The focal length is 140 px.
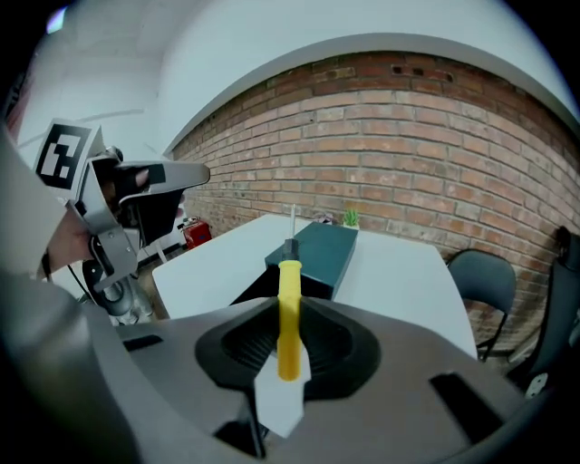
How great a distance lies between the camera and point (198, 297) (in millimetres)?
246

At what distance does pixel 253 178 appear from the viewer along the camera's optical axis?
724 mm

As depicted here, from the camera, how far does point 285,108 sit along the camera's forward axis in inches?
18.82

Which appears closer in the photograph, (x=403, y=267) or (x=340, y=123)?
(x=403, y=267)

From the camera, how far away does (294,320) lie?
10.0cm

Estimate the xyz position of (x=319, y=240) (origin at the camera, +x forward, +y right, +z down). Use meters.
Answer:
(0.329, 0.070, 0.026)

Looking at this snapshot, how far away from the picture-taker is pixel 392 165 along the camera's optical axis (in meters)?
0.373

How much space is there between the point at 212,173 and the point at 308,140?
31.86 inches

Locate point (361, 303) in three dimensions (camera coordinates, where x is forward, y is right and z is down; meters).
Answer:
(0.231, 0.137, 0.143)

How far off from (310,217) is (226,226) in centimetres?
78.1

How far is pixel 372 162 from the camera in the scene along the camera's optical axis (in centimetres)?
40.8

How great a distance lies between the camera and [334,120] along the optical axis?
0.410 metres

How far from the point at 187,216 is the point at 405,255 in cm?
222.7

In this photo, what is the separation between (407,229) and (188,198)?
1976 millimetres

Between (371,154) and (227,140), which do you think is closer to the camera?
(371,154)

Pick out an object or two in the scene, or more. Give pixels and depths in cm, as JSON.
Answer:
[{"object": "container", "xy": [322, 249], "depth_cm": 29.3}, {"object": "screwdriver", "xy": [288, 300], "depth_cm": 10.6}]

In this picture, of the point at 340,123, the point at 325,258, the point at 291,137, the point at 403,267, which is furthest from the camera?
the point at 291,137

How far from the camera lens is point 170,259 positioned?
5.064ft
